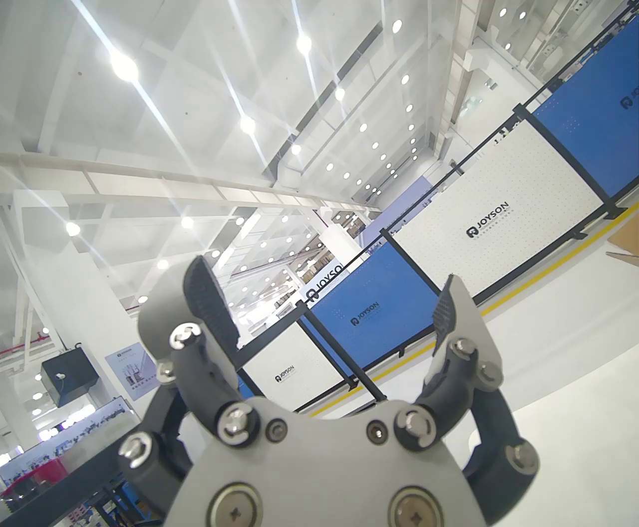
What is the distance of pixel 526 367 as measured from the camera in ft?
4.268

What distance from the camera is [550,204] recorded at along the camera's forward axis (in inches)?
73.65

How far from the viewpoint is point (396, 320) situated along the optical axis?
2.530 metres

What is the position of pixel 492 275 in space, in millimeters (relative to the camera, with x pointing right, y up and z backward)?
(1518, -111, -2136)

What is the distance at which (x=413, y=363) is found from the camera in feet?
7.560

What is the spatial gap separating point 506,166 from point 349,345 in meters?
2.322

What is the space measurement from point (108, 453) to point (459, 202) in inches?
97.80

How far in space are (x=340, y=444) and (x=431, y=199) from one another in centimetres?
252.9

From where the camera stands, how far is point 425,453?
5.4 cm

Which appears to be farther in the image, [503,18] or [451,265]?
[503,18]

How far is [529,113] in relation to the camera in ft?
5.805

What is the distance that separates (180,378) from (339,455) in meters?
0.049

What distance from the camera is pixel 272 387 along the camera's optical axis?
321.7 centimetres

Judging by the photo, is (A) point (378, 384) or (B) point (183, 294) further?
(A) point (378, 384)

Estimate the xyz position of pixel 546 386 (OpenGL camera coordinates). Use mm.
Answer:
(1099, -612, -1104)

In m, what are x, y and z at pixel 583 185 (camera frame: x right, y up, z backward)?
(2.080, 0.634, -1.755)

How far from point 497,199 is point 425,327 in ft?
4.476

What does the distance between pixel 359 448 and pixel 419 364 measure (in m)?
2.508

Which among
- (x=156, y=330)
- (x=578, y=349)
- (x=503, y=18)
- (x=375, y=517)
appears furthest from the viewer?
(x=503, y=18)

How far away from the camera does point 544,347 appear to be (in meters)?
1.312

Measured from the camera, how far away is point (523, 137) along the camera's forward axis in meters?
1.844

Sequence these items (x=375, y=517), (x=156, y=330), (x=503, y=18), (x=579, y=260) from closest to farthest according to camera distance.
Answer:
1. (x=375, y=517)
2. (x=156, y=330)
3. (x=579, y=260)
4. (x=503, y=18)

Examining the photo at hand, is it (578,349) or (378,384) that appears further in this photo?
(378,384)
